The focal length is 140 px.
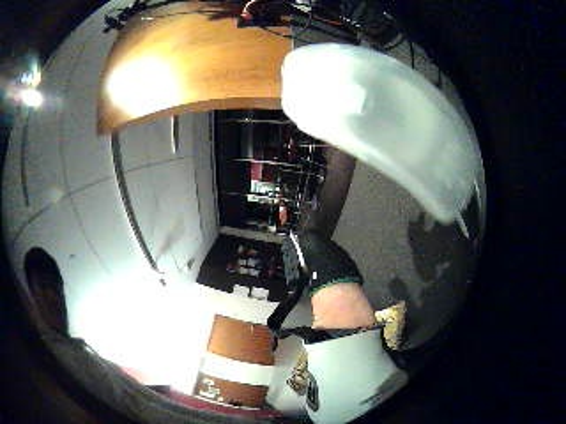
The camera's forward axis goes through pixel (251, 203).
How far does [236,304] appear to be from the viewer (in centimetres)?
274.3
